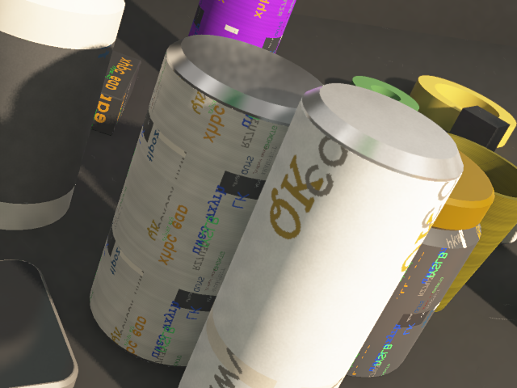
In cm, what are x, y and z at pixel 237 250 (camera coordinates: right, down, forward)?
(-0.7, 1.9, 23.0)

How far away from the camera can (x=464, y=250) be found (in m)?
0.288

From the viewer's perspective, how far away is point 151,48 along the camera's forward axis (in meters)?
0.595

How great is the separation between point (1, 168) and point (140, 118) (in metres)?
0.177

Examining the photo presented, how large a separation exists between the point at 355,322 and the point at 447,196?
0.048 meters

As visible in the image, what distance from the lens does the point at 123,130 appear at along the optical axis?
0.446 meters

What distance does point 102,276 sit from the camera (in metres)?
0.277

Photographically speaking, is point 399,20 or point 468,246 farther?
point 399,20

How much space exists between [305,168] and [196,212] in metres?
0.058

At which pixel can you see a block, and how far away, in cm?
[480,127], 64.7 cm

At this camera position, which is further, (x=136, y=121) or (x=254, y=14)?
(x=254, y=14)

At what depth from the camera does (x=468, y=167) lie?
0.311 meters

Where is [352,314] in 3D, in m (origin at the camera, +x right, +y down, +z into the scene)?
(0.029, 0.037, 0.211)

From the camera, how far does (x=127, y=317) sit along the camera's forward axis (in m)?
0.268

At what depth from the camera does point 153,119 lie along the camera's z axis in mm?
245

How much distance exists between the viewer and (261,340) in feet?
0.716

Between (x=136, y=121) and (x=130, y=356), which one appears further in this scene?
(x=136, y=121)

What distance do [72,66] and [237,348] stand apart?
0.140 meters
